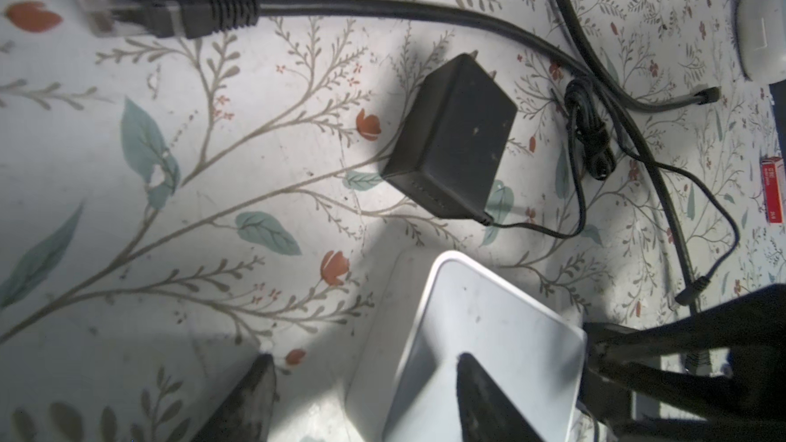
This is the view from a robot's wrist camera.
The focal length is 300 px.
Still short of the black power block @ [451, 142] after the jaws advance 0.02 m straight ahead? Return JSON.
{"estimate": true}
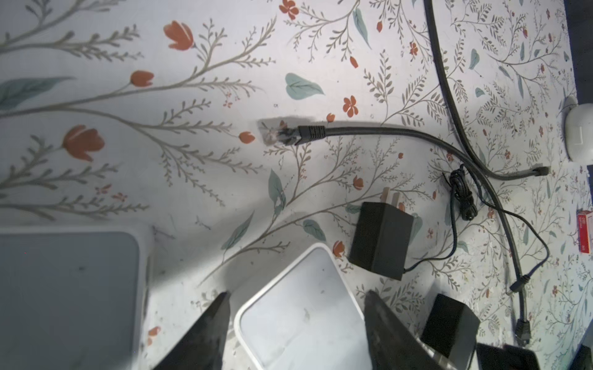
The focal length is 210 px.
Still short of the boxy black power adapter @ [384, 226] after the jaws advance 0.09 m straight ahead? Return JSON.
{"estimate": false}
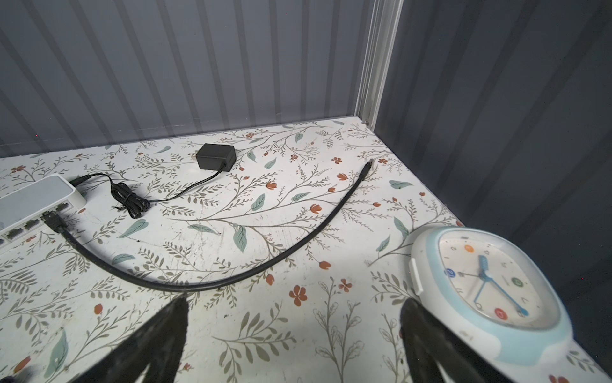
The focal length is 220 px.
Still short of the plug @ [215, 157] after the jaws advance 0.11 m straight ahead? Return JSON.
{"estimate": true}
